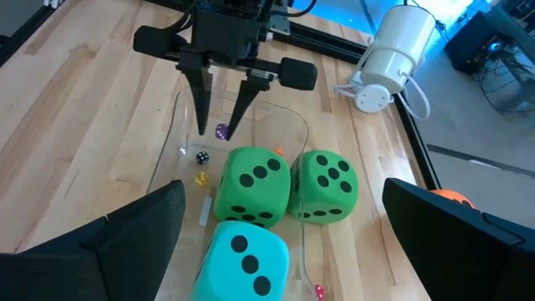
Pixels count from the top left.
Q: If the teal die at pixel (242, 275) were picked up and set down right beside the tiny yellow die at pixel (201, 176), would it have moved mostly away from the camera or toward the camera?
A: Away from the camera.
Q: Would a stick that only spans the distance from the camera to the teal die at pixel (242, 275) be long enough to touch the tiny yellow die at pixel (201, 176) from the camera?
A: No.
